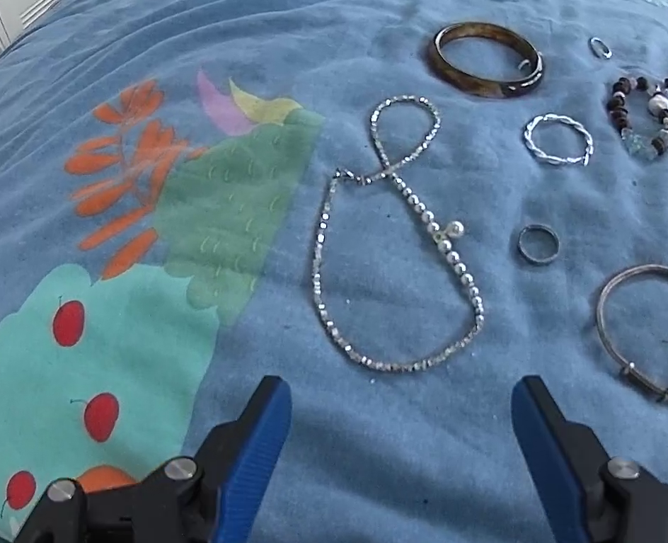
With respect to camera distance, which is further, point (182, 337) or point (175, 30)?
point (175, 30)

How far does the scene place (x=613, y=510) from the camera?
0.191 ft

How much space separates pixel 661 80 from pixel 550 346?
0.240 meters

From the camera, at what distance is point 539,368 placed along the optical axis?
15.3cm

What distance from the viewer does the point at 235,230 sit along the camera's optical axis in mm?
198

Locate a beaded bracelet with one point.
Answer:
[620, 110]

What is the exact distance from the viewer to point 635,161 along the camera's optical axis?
0.195m

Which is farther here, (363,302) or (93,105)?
(93,105)

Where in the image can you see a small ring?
(526, 246)

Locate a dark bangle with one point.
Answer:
(480,86)

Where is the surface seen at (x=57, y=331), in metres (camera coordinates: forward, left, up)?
(0.184, 0.139, -0.029)

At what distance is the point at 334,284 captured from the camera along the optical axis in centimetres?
18.0

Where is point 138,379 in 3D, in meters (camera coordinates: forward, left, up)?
(0.167, 0.084, -0.045)

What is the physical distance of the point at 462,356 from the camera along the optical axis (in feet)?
0.524

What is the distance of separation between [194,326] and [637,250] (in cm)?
20.6

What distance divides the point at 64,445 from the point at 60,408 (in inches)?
0.68

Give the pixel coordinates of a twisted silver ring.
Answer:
[532,139]

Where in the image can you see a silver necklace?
(395,246)

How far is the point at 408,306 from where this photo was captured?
6.77 inches

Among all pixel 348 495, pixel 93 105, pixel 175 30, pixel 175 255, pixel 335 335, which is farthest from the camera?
pixel 175 30

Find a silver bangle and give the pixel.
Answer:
(657, 330)

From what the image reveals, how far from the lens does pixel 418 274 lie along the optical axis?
7.05 inches

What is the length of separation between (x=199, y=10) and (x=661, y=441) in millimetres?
411
